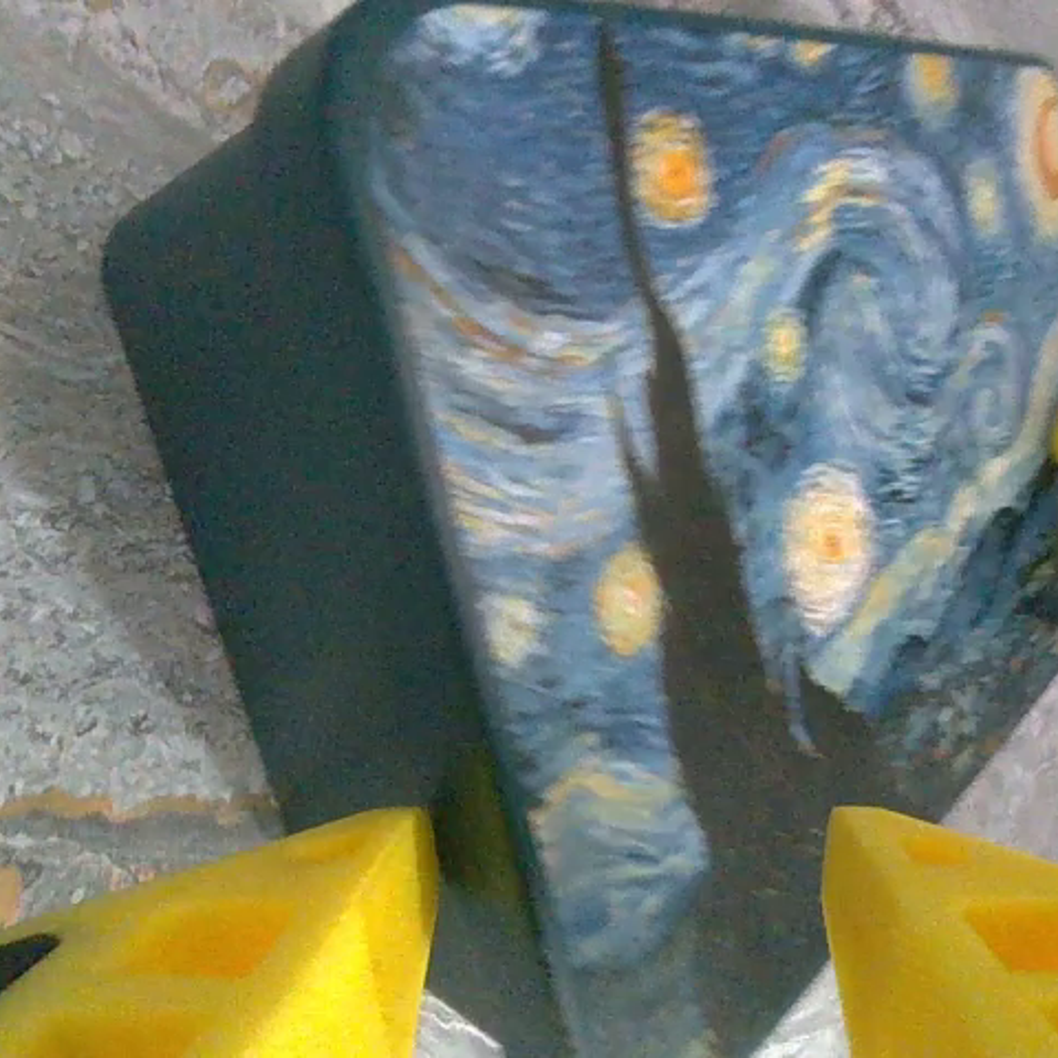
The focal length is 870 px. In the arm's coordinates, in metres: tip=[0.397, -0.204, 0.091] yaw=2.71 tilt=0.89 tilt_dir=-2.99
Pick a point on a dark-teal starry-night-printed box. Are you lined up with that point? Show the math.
Dark-teal starry-night-printed box: pixel (783, 441)
Where the gripper would land, going straight down: (625, 854)
Offset right in the image ~ 0.028 m
Offset up in the image ~ 0.046 m
Image right, in the arm's axes = (cos(yaw), sin(yaw)) = (cos(2.71), sin(2.71)) = (-0.908, 0.418)
Image up, in the arm's axes = (-sin(yaw), cos(yaw)) = (-0.418, -0.908)
Move = offset right * image right + offset up * image up = 0.028 * (-0.908, 0.418) + 0.046 * (-0.418, -0.908) = (-0.045, -0.030) m
Target = tip + move = (0.397, -0.204) + (-0.045, -0.030) = (0.352, -0.234) m
Length of the move = sqrt((-0.045)**2 + (-0.030)**2) = 0.054 m
Lined up (within 0.02 m)? 0.054 >= 0.02, so no
